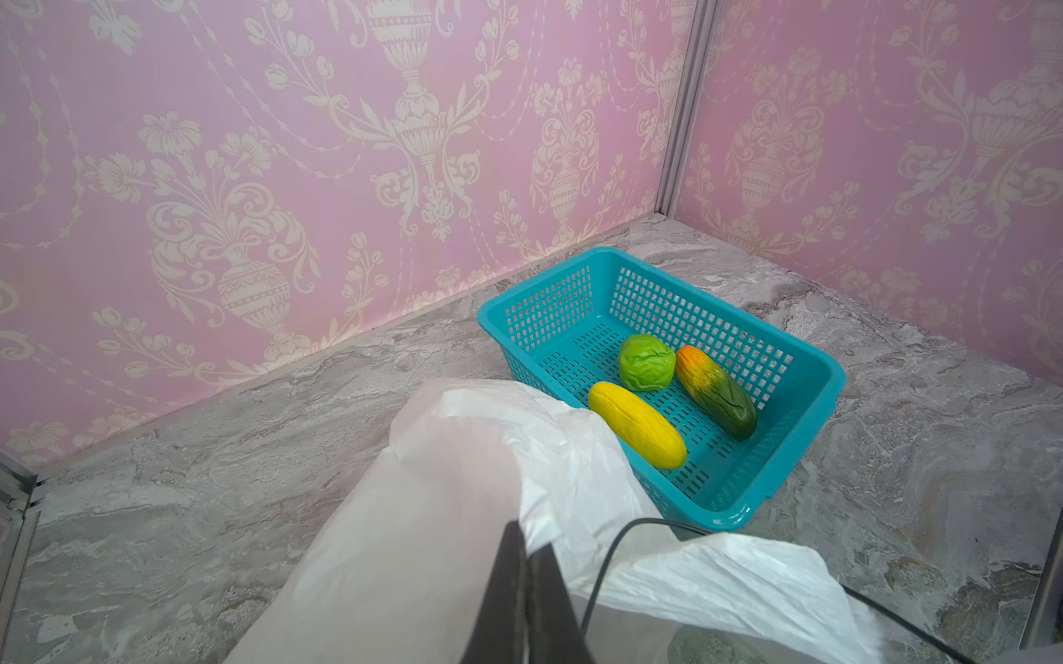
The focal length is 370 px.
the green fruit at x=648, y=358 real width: 7.1cm
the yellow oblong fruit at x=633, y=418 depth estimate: 41.8cm
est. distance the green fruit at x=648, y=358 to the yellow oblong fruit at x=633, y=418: 8.8cm
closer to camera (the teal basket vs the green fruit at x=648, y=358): the green fruit
